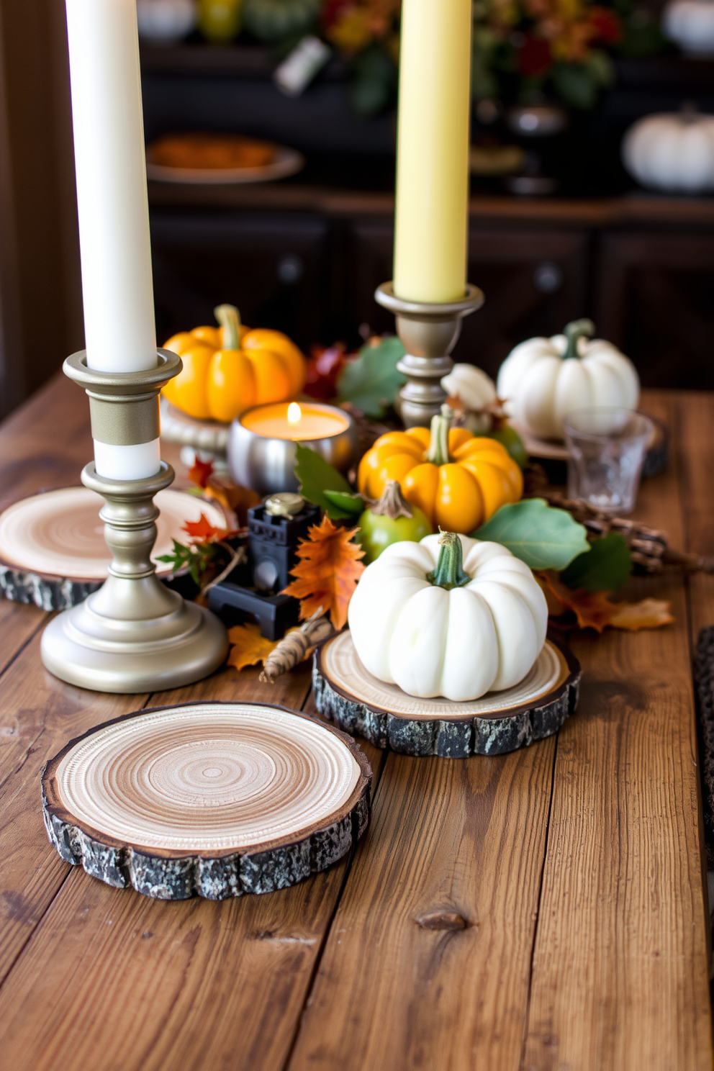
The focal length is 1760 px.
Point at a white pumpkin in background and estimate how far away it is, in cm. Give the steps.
Position in the image: (448, 618)
Endpoints: (348, 614), (547, 622)
Apparent size = √((547 - 348)² + (622 - 614)²) = 199 px
Actual size ≈ 8.1 cm
Distance = focal length × actual size / apparent size = 1760 × 8.1 / 199 = 71.6 cm
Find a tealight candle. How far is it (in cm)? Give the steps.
Position in the image: (281, 440)
Endpoints: (228, 458), (355, 425)
Apparent size = √((355 - 228)² + (458 - 425)²) = 131 px
Actual size ≈ 6.4 cm
Distance = focal length × actual size / apparent size = 1760 × 6.4 / 131 = 86.0 cm
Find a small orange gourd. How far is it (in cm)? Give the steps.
Position in the image: (443, 472)
Endpoints: (364, 455), (522, 489)
Apparent size = √((522 - 364)² + (489 - 455)²) = 162 px
Actual size ≈ 7.5 cm
Distance = focal length × actual size / apparent size = 1760 × 7.5 / 162 = 81.5 cm
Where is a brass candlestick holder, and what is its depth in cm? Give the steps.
Position in the image: (132, 592)
Endpoints: (122, 373), (135, 691)
Apparent size = √((135 - 122)² + (691 - 373)²) = 318 px
Actual size ≈ 13.7 cm
Distance = focal length × actual size / apparent size = 1760 × 13.7 / 318 = 75.8 cm
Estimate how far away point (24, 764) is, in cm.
70.8
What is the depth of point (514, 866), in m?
0.661
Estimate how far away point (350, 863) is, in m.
0.659
